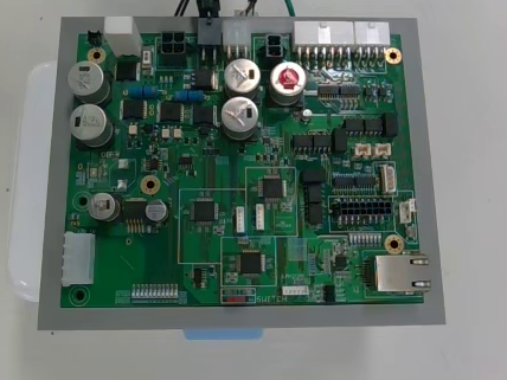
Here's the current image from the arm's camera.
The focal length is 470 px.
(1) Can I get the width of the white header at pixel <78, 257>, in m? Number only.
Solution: 0.013
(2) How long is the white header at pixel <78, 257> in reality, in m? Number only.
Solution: 0.023
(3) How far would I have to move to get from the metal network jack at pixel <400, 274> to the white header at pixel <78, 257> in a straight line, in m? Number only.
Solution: 0.145
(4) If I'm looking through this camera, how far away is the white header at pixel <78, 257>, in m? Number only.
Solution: 0.211
